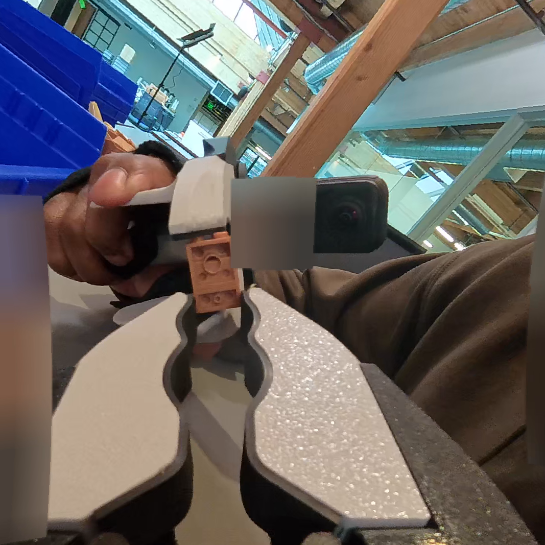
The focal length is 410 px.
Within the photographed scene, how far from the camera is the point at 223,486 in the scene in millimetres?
235

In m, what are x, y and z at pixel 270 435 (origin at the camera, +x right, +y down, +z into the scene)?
(-0.001, 0.031, 0.074)

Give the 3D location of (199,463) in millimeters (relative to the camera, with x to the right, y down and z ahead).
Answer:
(-46, 120, 238)

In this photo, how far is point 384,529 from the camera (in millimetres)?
60

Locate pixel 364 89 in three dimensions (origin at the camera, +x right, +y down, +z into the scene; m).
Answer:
(0.349, -0.721, 1.874)

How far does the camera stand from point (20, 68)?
416 mm

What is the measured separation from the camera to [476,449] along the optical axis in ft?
0.96

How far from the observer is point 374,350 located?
411 mm

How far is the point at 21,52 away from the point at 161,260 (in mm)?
974

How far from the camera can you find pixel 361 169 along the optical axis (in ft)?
17.42

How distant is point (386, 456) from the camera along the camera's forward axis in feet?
0.24

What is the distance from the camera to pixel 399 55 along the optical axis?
187.0 centimetres

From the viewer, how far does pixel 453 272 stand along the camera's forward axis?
385mm
